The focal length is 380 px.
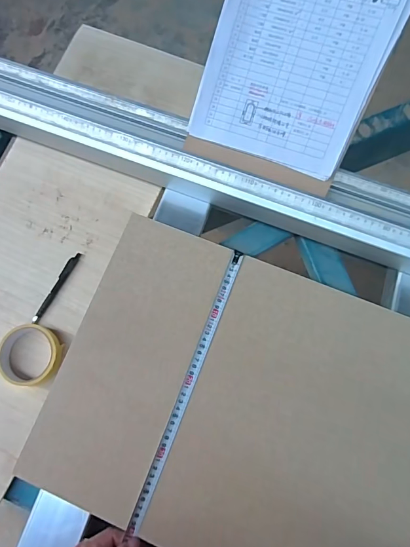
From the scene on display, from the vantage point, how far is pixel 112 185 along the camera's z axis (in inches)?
25.15

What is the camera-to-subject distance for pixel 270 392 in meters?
0.540

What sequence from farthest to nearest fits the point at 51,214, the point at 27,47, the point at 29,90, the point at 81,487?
the point at 27,47 > the point at 51,214 > the point at 29,90 > the point at 81,487

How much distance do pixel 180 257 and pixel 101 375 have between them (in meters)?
0.203

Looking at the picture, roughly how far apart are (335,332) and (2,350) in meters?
0.486

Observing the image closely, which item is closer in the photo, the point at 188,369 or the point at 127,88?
the point at 188,369

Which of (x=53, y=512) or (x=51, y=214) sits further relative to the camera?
(x=51, y=214)

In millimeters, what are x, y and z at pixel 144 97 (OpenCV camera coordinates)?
(-112, -320, 677)

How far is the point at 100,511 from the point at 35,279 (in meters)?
0.348

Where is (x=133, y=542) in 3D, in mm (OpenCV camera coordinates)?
(-91, 335, 481)

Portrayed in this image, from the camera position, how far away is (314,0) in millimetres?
487

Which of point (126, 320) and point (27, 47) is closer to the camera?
point (126, 320)

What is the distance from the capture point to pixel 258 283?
569mm

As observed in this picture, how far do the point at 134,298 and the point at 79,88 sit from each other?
34.2 cm

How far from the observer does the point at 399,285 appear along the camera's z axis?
0.606 meters

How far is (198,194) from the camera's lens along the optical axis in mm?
617

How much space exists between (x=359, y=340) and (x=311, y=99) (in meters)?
0.337

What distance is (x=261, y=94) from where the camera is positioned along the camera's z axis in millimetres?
529

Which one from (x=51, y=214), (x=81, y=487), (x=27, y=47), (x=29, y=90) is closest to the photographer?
(x=81, y=487)

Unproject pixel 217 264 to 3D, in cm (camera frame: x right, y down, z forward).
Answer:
(1.5, -1.3, 56.8)

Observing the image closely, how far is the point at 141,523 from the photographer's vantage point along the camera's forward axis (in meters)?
0.490

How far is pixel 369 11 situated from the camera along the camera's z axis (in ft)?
1.582

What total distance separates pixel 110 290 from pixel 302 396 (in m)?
0.304
